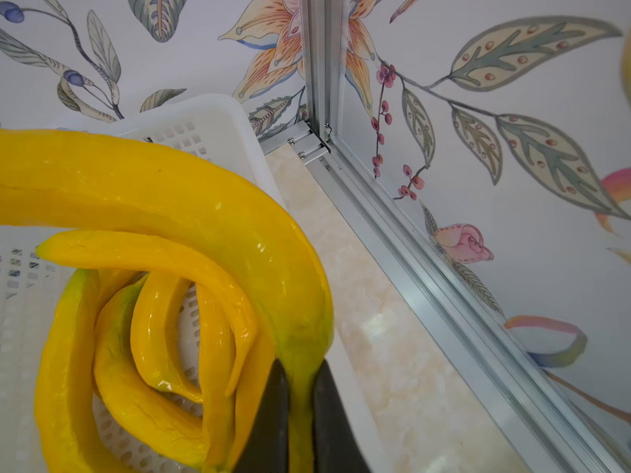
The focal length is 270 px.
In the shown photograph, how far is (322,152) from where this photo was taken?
0.370 meters

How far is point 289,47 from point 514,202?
271mm

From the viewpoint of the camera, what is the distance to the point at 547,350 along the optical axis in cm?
26.4

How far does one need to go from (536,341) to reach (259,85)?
0.390 m

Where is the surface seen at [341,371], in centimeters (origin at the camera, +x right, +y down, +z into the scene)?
(1.4, 7.0, 15.1)

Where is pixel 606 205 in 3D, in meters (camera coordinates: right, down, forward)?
(0.179, -0.018, 0.168)

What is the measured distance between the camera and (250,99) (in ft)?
1.036

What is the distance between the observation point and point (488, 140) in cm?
21.0

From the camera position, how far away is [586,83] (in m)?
0.147

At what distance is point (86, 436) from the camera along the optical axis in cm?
19.2

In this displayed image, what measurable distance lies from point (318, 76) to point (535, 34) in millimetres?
220

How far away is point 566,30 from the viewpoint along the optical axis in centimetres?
14.3

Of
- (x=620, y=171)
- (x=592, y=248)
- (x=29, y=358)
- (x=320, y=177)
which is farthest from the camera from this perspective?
(x=320, y=177)

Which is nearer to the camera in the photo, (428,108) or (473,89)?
(473,89)

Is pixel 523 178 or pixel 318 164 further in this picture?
pixel 318 164

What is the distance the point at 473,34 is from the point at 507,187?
4.29 inches

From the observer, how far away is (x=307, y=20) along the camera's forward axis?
27.8cm

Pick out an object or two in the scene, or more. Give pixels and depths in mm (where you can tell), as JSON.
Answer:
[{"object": "white basket", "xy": [199, 122], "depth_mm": 251}, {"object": "banana", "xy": [166, 192]}]
